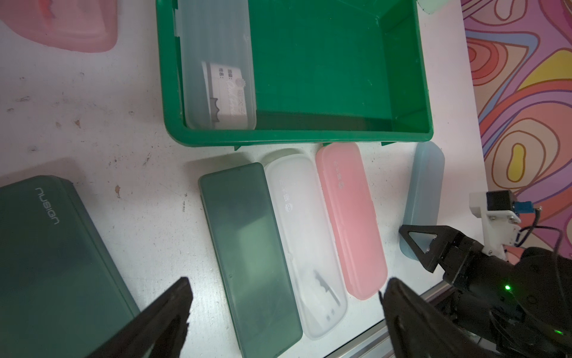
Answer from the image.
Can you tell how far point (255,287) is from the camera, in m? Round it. Around 0.21 meters.
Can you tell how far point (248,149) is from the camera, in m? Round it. Around 0.24 meters.
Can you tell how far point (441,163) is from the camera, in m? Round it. Around 0.44 meters.
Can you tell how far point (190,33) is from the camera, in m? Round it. Around 0.21 meters.
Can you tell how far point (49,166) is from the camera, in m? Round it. Around 0.16 meters.
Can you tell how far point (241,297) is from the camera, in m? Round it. Around 0.20 meters.
